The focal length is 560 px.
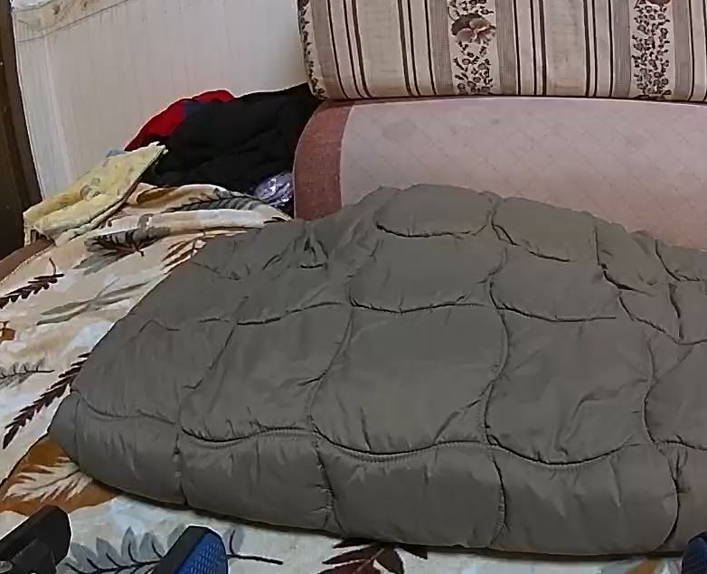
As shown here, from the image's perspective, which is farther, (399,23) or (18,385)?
(399,23)

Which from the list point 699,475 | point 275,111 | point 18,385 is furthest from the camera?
point 275,111

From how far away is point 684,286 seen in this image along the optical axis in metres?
0.389

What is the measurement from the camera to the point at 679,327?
0.337 m

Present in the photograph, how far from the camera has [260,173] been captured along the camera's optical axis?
0.961 metres

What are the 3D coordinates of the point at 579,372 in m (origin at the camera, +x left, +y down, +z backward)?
(-0.130, 0.048, -0.299)

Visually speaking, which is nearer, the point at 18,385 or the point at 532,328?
the point at 532,328

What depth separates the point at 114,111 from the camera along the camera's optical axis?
126.5cm

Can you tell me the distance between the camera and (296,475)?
301 millimetres

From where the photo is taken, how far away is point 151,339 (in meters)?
0.414

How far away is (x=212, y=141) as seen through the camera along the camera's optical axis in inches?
39.94

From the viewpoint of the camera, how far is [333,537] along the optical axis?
0.320 m

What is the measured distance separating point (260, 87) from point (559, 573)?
108.9 cm

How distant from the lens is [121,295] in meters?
0.712

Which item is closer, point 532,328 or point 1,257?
point 532,328

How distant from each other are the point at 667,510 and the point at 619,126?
0.633 metres

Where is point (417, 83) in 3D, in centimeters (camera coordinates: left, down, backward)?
(-8.7, -31.4, -81.4)

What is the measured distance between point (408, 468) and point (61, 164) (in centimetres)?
144.8

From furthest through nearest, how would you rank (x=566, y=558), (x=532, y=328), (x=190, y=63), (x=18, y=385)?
(x=190, y=63) → (x=18, y=385) → (x=532, y=328) → (x=566, y=558)

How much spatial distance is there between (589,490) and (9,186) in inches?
59.04

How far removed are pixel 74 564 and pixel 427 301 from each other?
30.0 cm

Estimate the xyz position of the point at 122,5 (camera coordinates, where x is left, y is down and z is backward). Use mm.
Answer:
(576, -684, -1139)

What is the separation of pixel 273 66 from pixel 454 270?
0.885 meters
